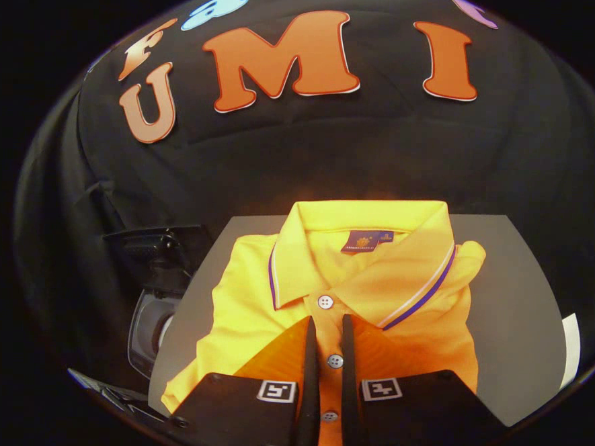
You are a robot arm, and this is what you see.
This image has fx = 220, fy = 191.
[request] Compared with pixel (306, 343), is pixel (404, 79) closer to the camera?
a: No b: Yes
[reply] a
[request] Compared with pixel (241, 200), is the dark raised lid seen at (156, 245) closer to the camera?
a: No b: Yes
[reply] b
[request] Compared with pixel (233, 156), is pixel (152, 187) closer to the camera?
a: Yes b: No
[reply] b
[request] Compared with pixel (175, 238), is pixel (224, 145) closer to the camera?
a: Yes b: No
[reply] b
[request] Estimate the true distance between the dark raised lid seen at (156, 245) and pixel (175, 238).
a: 4.9cm b: 2.7cm
[reply] a
